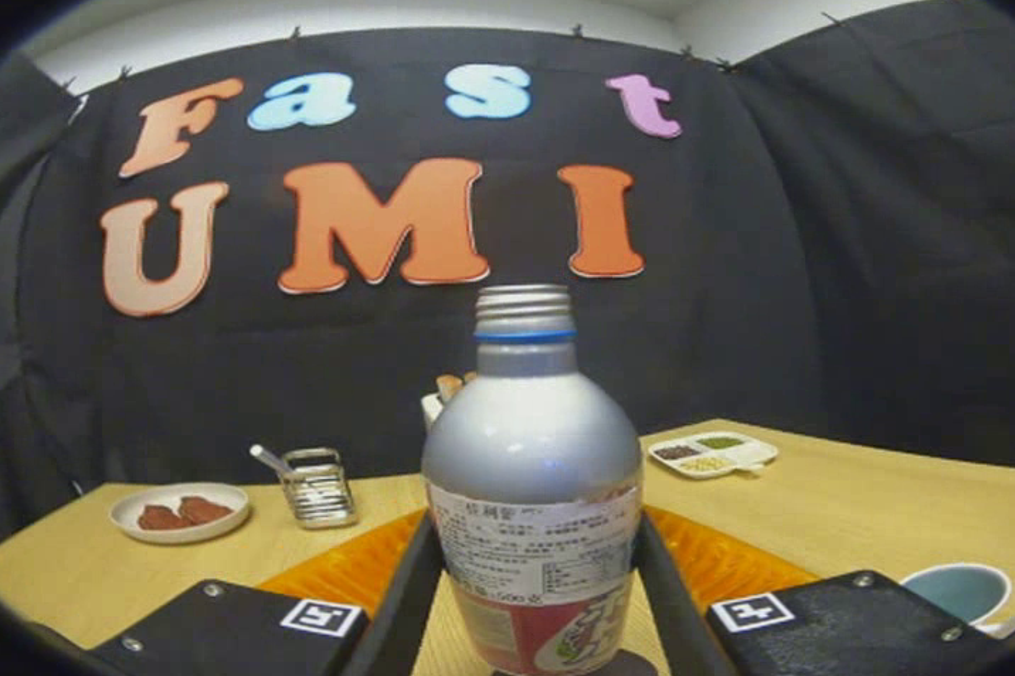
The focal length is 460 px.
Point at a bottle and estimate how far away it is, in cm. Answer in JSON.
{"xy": [532, 455], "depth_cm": 10.6}
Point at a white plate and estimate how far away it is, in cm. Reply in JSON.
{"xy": [223, 493], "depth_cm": 54.5}
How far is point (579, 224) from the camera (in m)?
0.852
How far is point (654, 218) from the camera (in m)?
0.892
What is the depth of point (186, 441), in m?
0.683
